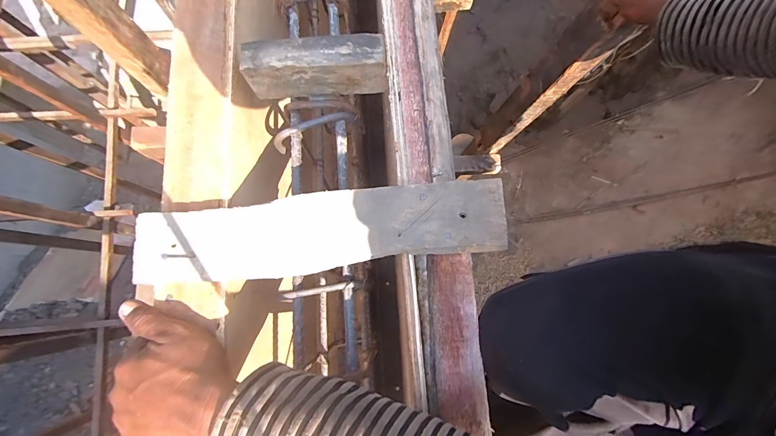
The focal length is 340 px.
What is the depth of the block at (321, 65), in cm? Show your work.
Opposite edges: (239, 71), (385, 62)
Physical size: about 16.0 cm
Apparent size = sqrt((385 - 239)^2 + (71 - 62)^2) = 146 px
Distance from the camera = focal length * physical size / apparent size = 340 * 16.0 / 146 = 37.3 cm
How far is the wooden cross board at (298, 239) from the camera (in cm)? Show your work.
Opposite edges: (133, 255), (504, 210)
Physical size: about 35.3 cm
Apparent size = sqrt((504 - 133)^2 + (255 - 210)^2) = 374 px
Distance from the camera = focal length * physical size / apparent size = 340 * 35.3 / 374 = 32.1 cm
